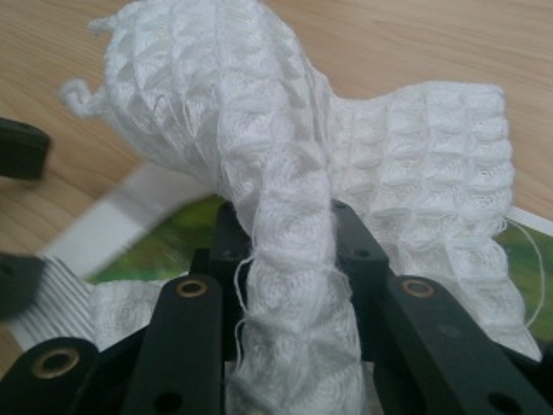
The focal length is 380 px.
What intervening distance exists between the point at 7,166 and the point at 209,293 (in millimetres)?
137

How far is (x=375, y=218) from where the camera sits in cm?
10.6

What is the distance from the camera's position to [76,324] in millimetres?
108

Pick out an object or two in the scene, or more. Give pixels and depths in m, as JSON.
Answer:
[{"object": "white waffle-weave cloth", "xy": [299, 173], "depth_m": 0.080}, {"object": "booklet", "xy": [144, 241], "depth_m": 0.128}]

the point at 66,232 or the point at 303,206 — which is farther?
the point at 66,232

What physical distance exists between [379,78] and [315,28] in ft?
0.189

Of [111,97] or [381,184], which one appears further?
[381,184]

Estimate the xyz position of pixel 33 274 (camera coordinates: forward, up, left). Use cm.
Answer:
(10.6, -2.0, 7.2)

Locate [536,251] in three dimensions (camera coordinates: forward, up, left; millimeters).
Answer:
(110, -12, -73)

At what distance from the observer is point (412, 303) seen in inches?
2.63

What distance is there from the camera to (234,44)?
90mm

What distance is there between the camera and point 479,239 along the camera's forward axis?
99 millimetres

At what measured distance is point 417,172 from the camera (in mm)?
112

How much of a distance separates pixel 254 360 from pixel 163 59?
7.2 cm

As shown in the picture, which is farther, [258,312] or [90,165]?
[90,165]

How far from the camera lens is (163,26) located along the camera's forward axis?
93mm

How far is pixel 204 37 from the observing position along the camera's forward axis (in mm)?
91

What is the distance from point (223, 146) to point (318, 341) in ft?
0.144
